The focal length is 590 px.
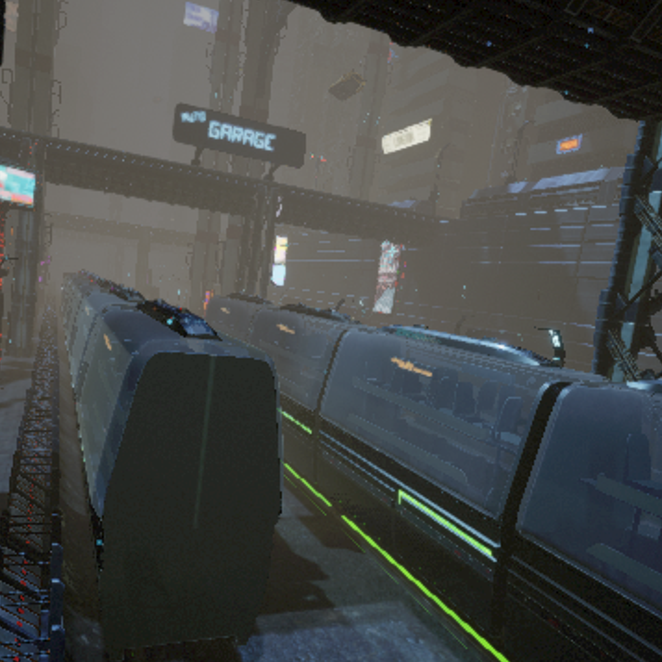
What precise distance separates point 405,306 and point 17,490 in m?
36.7

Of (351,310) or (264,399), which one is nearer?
(264,399)

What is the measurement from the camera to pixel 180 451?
8740 mm

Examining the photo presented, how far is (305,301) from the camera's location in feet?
201

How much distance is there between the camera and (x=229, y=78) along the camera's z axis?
5648 cm

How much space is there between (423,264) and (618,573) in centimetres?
3664

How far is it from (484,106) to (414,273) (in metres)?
31.1

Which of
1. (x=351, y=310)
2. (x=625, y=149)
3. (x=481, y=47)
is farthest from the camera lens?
(x=351, y=310)

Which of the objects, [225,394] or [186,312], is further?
[186,312]

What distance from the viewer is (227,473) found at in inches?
358

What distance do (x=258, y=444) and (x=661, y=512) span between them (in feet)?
19.1

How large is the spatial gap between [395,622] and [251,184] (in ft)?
97.3

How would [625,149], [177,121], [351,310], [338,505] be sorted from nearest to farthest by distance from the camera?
[338,505]
[177,121]
[625,149]
[351,310]

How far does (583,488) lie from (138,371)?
8.41m

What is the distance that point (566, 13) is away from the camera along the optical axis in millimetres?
9097

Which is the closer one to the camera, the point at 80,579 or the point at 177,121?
the point at 80,579

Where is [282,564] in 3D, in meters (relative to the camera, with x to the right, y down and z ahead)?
(-1.25, 5.98, 14.66)

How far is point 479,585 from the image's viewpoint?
35.9ft

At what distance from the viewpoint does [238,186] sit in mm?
36824

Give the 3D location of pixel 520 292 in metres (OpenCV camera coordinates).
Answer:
(11.07, -2.16, 35.87)

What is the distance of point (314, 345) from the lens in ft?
67.1

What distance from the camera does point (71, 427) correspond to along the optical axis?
23112 mm

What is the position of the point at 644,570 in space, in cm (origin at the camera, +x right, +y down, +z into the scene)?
(437, 337, 829)
